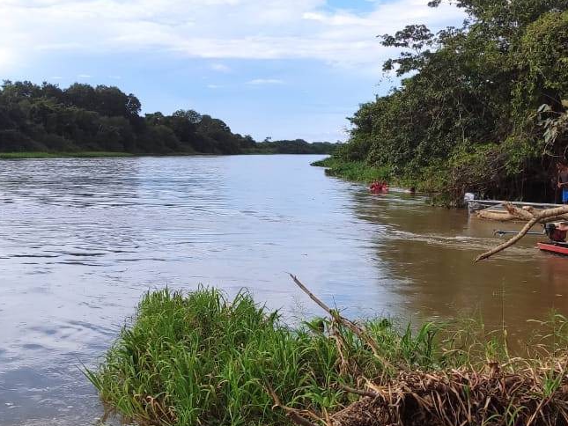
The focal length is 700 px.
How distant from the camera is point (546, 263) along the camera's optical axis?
11.5 metres

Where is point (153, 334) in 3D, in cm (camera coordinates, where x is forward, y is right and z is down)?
(556, -105, 97)

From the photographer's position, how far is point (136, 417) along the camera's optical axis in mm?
4614

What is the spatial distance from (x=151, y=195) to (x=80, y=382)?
2072 cm

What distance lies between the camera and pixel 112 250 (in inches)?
487

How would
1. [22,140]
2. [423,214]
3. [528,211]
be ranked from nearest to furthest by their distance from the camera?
1. [528,211]
2. [423,214]
3. [22,140]

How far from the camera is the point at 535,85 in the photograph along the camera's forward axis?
18.7m

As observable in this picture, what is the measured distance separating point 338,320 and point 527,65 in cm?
1682

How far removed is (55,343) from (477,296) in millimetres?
5171

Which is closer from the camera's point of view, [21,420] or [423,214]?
[21,420]

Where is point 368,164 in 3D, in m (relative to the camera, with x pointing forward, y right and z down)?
(35.42, 4.27, -2.47)

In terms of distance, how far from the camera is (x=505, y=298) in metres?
8.76

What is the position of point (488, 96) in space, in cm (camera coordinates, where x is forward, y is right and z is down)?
(2234, 648, -370)

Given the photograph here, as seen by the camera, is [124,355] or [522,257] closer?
[124,355]

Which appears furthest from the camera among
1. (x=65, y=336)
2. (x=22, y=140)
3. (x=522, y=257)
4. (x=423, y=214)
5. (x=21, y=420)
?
(x=22, y=140)

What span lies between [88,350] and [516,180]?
1657 cm

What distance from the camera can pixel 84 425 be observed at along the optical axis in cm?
469

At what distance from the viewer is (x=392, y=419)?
3.03 m

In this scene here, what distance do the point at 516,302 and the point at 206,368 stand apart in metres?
5.06

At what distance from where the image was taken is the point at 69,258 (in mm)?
11353

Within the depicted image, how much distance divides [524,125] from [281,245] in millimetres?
8761

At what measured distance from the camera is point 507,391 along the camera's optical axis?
127 inches

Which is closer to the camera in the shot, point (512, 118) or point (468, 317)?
point (468, 317)
